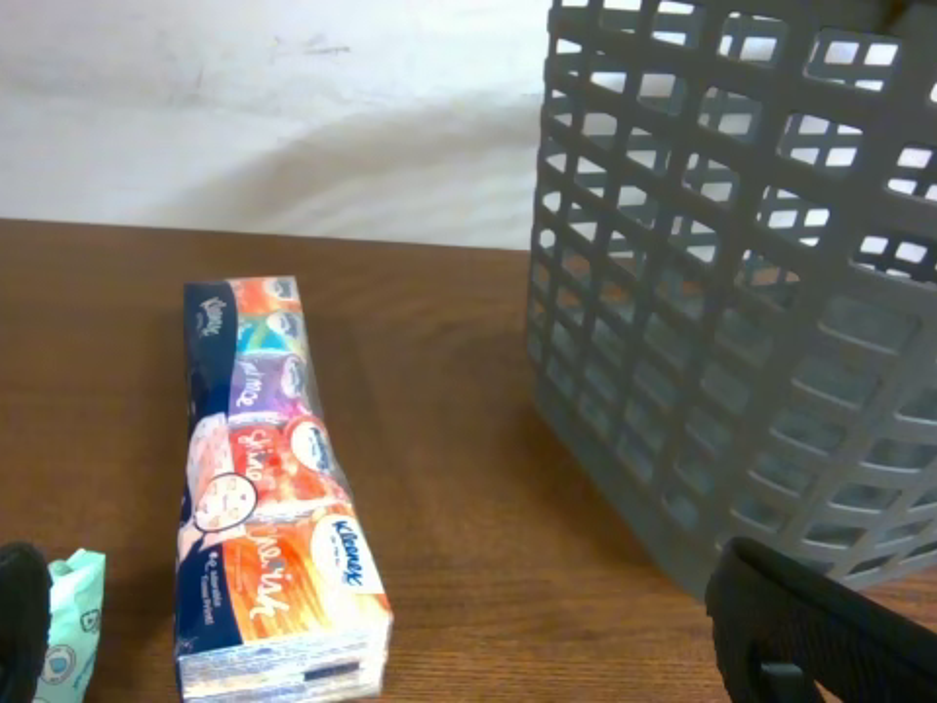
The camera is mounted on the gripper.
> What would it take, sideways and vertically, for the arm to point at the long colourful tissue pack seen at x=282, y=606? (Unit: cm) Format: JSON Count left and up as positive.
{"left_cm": 4.2, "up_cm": -10.5}
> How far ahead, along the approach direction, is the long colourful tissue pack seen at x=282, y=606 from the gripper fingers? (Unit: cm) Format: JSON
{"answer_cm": 8.9}
